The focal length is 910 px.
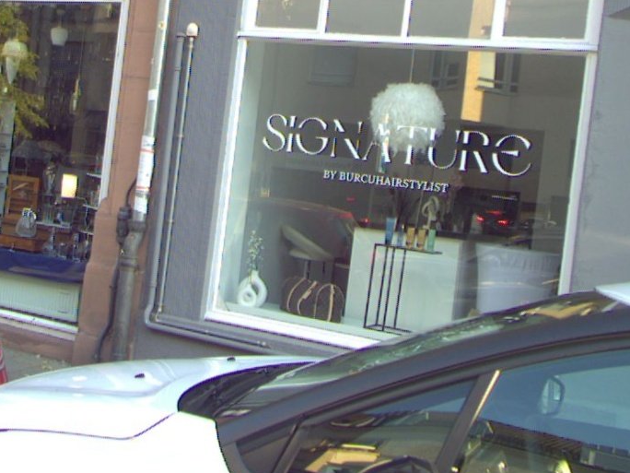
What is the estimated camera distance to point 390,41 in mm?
6190

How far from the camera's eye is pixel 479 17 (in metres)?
6.03

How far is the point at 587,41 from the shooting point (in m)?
5.86

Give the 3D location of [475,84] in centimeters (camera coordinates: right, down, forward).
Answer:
(174, -164, 1046)

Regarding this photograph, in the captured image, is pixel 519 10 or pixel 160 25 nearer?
pixel 519 10

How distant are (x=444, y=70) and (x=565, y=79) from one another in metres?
1.16

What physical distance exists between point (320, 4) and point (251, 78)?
85 cm

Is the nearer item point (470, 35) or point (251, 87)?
point (470, 35)

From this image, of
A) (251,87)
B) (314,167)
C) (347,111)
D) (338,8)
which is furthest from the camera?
(347,111)

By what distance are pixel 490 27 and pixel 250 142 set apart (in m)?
1.96

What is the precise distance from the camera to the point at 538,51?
5903 mm

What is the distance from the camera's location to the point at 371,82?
10463 millimetres

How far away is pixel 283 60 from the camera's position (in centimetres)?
779

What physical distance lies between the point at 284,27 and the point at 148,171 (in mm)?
1406

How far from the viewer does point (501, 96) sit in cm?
1118

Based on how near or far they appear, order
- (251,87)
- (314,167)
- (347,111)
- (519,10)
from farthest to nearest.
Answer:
(347,111) → (314,167) → (251,87) → (519,10)

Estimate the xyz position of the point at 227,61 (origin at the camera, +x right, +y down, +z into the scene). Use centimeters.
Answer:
(-63, -121, 647)

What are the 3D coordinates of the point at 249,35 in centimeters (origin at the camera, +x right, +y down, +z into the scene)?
(-48, -139, 650)

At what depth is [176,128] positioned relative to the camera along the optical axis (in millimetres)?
6596

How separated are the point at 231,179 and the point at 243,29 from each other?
41.4 inches

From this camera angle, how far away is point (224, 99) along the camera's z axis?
255 inches

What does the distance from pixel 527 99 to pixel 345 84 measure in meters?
2.66

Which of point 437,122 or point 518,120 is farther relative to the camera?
point 518,120
